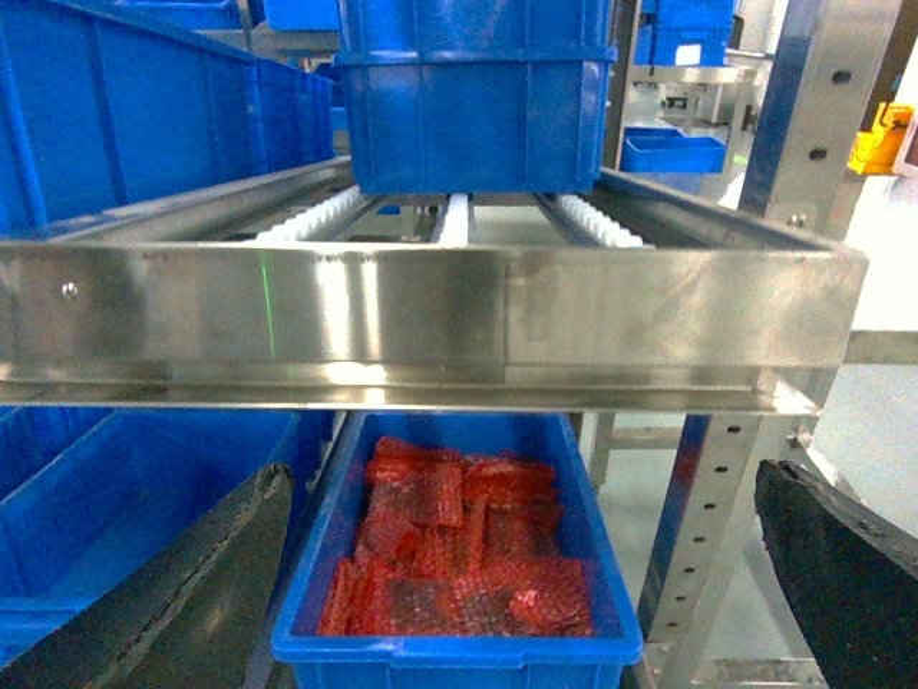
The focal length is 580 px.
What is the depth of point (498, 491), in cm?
88.3
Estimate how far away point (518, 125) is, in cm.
73.1
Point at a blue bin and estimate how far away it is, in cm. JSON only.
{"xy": [326, 661], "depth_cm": 53.0}
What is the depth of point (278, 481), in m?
0.093
